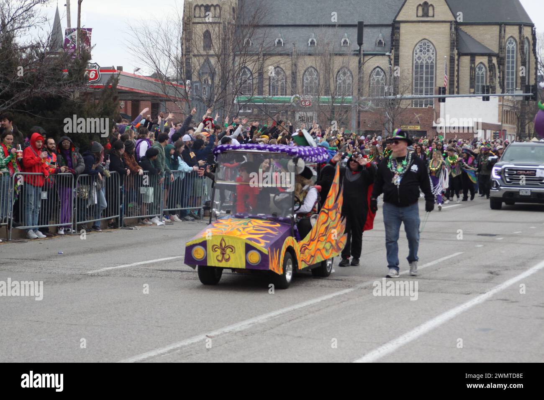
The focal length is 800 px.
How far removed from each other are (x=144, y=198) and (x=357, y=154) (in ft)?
25.1

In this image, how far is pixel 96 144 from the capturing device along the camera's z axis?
1653 cm

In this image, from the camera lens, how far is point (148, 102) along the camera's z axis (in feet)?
167

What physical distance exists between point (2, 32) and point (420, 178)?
9.99 m

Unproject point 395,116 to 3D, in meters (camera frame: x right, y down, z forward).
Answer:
(11.01, -7.46, 71.50)

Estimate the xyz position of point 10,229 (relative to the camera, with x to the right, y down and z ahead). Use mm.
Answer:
(-4858, 541, 14883)

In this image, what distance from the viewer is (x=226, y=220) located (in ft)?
34.2

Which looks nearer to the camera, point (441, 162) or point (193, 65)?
point (441, 162)

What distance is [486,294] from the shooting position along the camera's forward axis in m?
9.90

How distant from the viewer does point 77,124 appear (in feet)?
57.9

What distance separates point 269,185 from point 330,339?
3.55m

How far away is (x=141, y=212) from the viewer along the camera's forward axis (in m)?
18.4

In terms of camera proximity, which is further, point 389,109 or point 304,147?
point 389,109

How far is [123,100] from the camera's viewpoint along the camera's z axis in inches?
1634

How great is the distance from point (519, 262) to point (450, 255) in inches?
51.2

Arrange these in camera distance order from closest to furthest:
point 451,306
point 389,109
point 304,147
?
point 451,306
point 304,147
point 389,109

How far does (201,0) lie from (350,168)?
35405 millimetres

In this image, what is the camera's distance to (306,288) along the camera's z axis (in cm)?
1047

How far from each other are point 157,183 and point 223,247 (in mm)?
9036

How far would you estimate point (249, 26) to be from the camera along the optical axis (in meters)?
31.7
